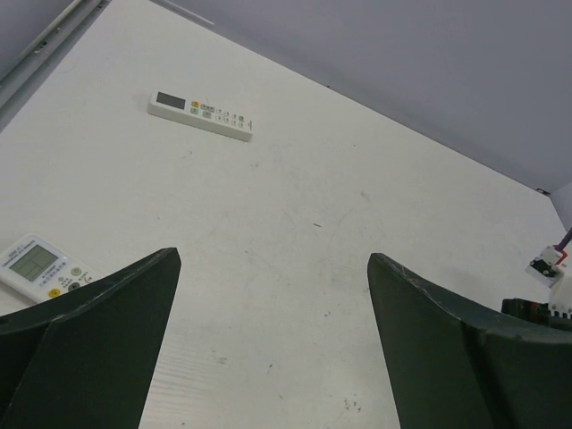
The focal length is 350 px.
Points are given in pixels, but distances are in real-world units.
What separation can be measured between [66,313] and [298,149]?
51.7 cm

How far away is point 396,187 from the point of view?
640mm

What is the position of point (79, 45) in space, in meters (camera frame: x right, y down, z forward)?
(-0.286, -0.243, 0.487)

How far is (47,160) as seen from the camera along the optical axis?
381 mm

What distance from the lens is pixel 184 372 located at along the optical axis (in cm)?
33.2

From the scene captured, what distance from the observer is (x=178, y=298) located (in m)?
0.365

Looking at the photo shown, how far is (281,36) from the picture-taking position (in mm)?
682

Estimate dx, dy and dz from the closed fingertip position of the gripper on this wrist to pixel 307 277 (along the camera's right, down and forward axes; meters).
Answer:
(0.034, 0.058, 0.301)

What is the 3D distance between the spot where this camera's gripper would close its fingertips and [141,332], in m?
0.058

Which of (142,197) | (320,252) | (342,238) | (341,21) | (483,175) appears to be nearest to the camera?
(142,197)

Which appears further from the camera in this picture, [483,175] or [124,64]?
[483,175]

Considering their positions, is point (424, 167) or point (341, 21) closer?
point (341, 21)

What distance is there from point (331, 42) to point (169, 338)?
608mm

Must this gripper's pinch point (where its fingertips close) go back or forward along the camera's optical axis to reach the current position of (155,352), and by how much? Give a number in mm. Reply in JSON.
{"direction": "back", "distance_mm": 24}

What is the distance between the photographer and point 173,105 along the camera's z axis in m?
0.482

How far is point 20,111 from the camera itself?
0.397m

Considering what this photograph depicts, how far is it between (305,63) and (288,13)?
0.338 feet

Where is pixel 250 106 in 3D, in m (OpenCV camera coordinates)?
(-0.055, -0.184, 0.578)

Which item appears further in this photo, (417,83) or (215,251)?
(417,83)

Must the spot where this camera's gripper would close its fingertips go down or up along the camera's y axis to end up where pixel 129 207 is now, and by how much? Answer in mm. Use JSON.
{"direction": "up", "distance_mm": 29}

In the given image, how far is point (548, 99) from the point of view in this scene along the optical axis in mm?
730

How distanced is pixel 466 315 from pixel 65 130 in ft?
1.519

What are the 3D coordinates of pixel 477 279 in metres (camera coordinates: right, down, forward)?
(0.335, 0.105, 0.603)

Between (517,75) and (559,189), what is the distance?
425 millimetres

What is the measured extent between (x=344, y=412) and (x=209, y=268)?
21.6 centimetres

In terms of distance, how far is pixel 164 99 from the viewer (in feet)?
1.579

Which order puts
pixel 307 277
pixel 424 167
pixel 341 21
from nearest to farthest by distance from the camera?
pixel 307 277
pixel 341 21
pixel 424 167
